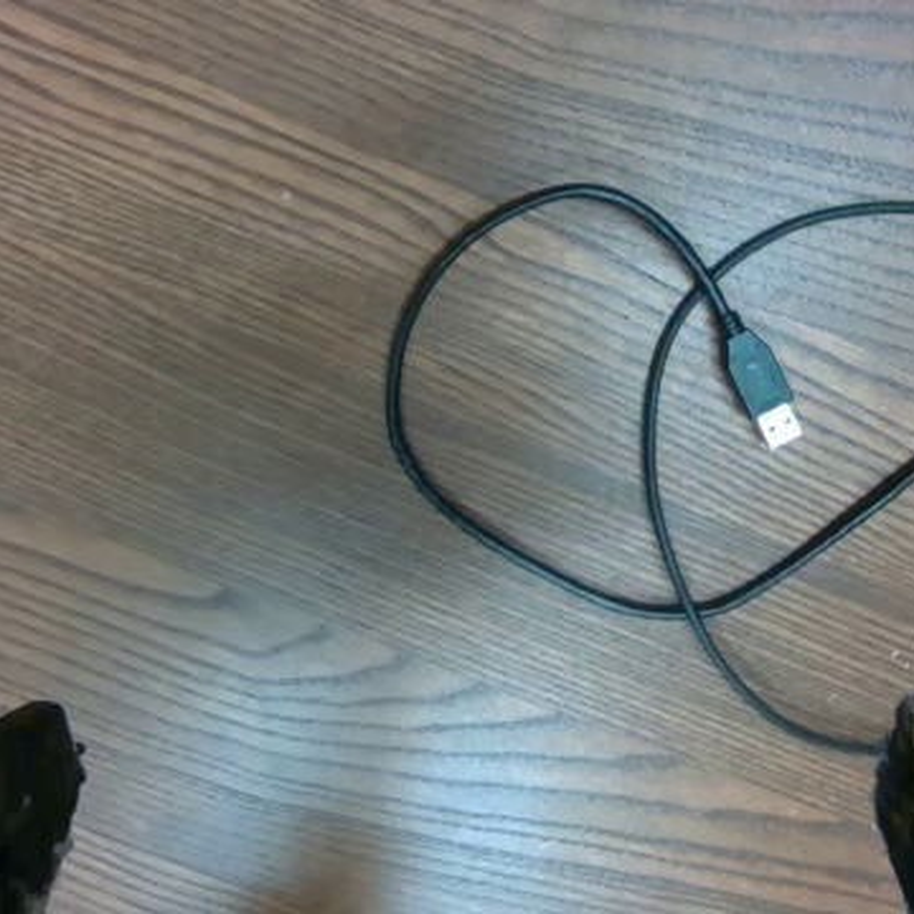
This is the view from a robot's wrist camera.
Input: What lateral offset do the fingertips have to make up to be aligned with the USB plug @ column 750, row 359?
(A) 3.4 inches to the right
(B) 3.4 inches to the left
Output: A
Input: What is the depth gap between the gripper fingertips and the USB plug @ column 750, row 359, along the approach direction only?
(A) 4.5 inches
(B) 7.5 inches
Output: B
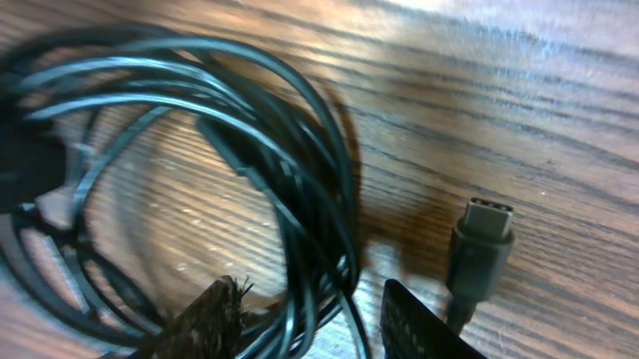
Input: What lateral offset do the fingertips have to make up to be aligned with the small plug @ column 482, row 239?
(A) 1.4 inches to the right
(B) 1.4 inches to the left
Output: A
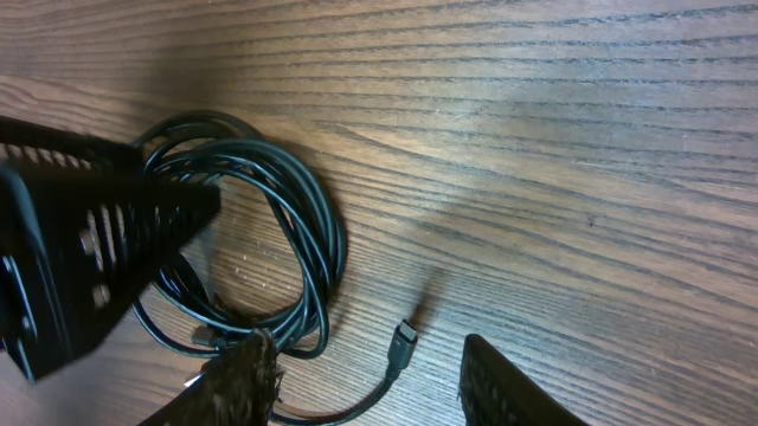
Input: What lateral offset do the fingertips have to make up to be aligned with the small plug @ column 406, row 336 in inches?
Output: 0.6 inches to the right
